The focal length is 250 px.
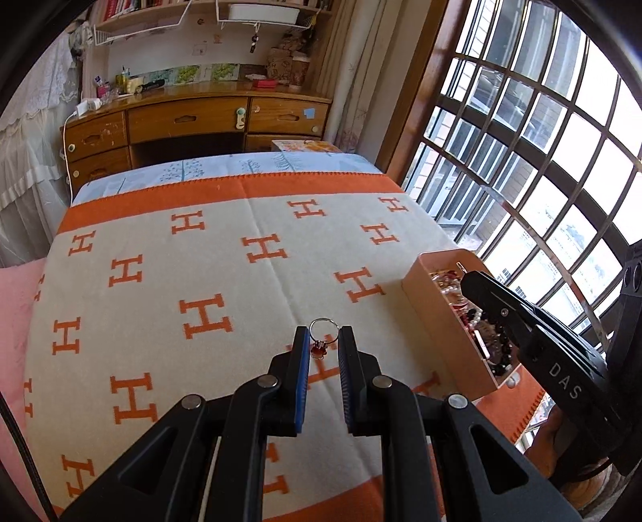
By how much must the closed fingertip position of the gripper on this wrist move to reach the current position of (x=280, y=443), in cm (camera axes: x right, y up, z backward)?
(-3.0, -9.8, -2.6)

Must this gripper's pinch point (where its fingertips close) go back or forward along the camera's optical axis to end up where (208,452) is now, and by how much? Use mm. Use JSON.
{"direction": "back", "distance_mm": 77}

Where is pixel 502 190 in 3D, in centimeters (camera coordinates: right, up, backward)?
(54.3, 24.2, -55.4)

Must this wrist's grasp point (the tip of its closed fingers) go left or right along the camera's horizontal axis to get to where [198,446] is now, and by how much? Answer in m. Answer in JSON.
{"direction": "left", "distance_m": 0.034}

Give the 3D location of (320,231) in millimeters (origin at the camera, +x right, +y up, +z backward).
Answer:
(1, 56, -332)

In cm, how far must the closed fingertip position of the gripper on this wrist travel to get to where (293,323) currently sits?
10.6

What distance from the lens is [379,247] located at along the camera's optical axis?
1.108 ft

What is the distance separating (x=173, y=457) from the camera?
4.1cm

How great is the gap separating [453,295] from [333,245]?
0.556 ft

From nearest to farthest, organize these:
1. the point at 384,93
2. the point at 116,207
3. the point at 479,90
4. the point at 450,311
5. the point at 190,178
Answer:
the point at 450,311
the point at 116,207
the point at 190,178
the point at 479,90
the point at 384,93

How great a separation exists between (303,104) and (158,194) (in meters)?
0.780

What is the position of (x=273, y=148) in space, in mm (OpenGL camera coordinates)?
(-166, 443, -793)

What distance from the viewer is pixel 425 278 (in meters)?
0.254

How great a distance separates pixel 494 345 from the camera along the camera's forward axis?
0.238 meters

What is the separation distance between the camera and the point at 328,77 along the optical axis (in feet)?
2.720

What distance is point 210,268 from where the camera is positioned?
253 millimetres

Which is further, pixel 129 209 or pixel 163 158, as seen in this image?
pixel 163 158

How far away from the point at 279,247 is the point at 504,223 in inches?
26.16

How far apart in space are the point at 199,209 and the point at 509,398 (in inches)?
19.22

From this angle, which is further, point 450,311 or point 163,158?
point 163,158

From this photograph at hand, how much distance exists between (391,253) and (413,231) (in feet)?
0.286

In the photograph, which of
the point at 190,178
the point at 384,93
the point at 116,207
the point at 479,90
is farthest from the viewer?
the point at 384,93

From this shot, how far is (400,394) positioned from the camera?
2.78 inches

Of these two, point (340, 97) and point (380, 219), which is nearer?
point (380, 219)

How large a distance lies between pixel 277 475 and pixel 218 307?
0.161m

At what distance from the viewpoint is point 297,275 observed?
272 mm

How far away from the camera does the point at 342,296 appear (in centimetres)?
26.7
